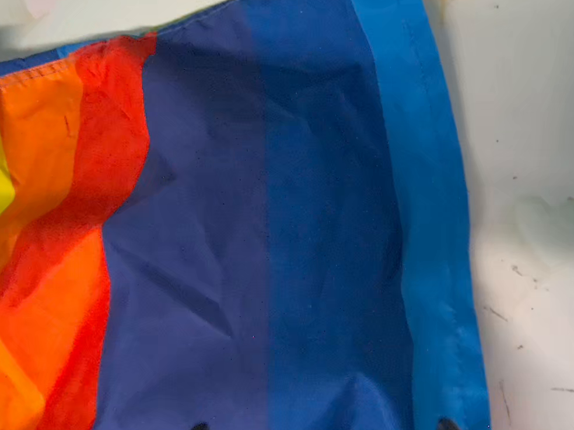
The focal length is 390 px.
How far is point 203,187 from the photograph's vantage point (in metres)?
0.216

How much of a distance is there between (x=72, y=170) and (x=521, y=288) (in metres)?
0.262

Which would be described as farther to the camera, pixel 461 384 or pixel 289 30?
pixel 289 30

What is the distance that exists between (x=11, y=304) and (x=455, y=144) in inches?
10.05

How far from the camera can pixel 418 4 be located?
21.4cm

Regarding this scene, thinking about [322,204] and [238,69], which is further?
[238,69]

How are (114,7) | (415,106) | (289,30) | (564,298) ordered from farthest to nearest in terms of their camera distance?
(114,7) → (289,30) → (415,106) → (564,298)

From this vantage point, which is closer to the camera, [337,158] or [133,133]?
[337,158]

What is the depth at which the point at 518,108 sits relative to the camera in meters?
0.197

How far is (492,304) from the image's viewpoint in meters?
0.184

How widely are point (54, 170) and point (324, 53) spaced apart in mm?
181

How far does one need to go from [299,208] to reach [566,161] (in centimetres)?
13.4

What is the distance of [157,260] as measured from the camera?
8.17 inches

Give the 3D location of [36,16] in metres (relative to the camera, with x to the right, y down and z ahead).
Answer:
(-0.210, -0.157, 0.346)

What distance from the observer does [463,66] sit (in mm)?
210

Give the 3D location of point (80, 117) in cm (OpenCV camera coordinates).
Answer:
(-13.3, -5.9, 26.5)

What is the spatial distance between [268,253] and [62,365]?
12.8 centimetres

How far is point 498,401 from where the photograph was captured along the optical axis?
6.90 inches

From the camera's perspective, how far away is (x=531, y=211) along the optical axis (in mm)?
185

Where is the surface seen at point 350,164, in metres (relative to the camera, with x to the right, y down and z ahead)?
(0.035, -0.025, 0.210)

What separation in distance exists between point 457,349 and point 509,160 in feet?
0.304

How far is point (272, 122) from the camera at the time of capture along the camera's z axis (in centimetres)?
22.1

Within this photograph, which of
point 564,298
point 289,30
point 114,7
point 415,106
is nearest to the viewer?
point 564,298
